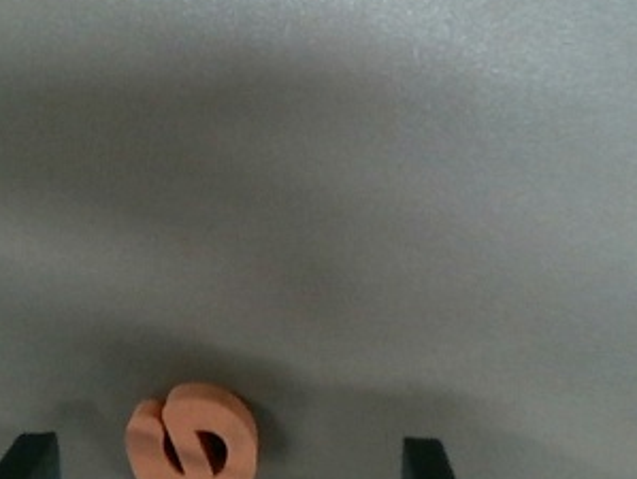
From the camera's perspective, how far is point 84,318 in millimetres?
167

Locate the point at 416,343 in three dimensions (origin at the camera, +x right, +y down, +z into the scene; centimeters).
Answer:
(2.0, 2.1, 17.1)

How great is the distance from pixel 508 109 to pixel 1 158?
99mm

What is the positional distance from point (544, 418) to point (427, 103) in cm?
7.1

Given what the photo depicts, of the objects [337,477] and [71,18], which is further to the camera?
[337,477]

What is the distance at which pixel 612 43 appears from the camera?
158 millimetres

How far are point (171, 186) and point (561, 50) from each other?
0.08 meters

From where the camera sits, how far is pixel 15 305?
6.52 inches

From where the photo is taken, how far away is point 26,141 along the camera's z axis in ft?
0.52

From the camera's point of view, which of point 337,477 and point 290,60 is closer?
point 290,60

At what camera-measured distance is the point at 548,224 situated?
6.54 inches

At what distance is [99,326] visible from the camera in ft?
0.55

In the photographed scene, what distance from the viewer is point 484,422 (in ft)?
0.58

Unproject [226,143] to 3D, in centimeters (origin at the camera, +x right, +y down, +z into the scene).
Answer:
(-1.8, -1.9, 15.9)

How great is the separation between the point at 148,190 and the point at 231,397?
45 millimetres

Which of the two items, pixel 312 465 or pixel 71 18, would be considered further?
pixel 312 465

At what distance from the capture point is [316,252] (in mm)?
165

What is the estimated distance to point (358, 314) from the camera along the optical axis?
0.17 metres

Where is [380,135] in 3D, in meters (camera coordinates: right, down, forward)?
(0.012, -0.020, 0.160)

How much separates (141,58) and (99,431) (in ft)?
0.25

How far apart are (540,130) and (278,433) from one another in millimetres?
81
